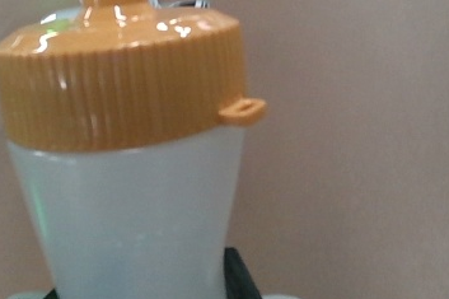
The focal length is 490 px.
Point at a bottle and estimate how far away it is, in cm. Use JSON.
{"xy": [126, 107], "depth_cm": 9.9}
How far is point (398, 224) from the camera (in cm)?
30.9
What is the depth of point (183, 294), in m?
0.119
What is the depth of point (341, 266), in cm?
29.9
